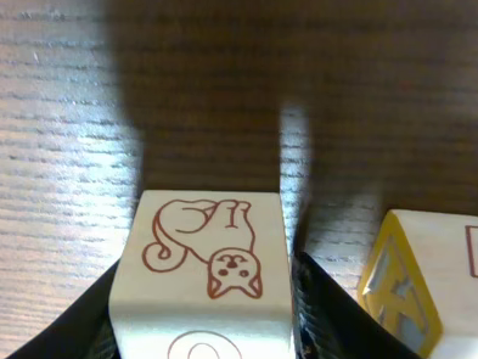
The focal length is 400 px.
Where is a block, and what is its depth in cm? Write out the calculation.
Location: (202, 293)
Edges: (116, 276), (288, 276)
Apparent span = 288 - 116 = 172 px
Physical span ≈ 3.0 cm
Distance = focal length * physical span / apparent span = 400 * 3.0 / 172 = 7.0 cm
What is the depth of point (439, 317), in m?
0.063
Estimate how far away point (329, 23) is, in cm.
6.7
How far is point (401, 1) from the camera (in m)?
0.064
